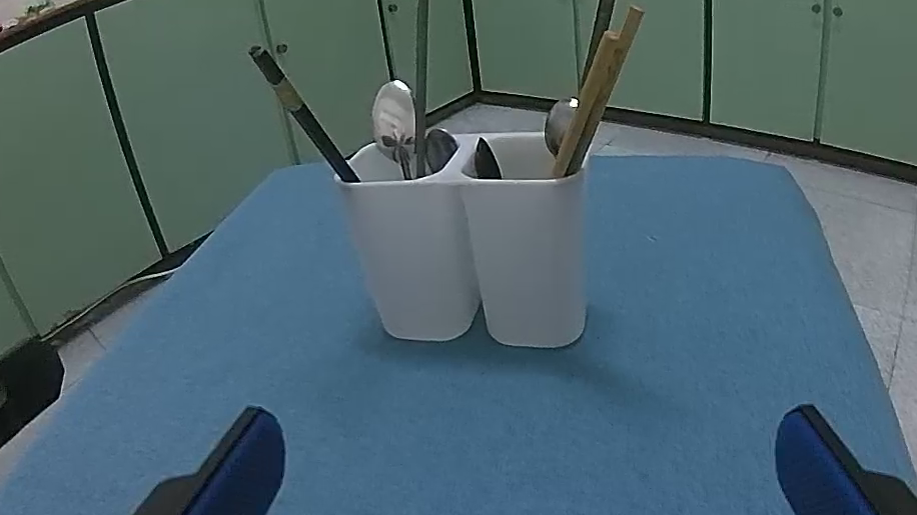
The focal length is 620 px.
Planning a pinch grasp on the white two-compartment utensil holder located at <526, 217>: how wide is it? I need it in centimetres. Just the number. 6.7
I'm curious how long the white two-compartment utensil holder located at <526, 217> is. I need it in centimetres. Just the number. 14.0
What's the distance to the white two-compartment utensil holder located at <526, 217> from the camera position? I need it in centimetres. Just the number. 34.6
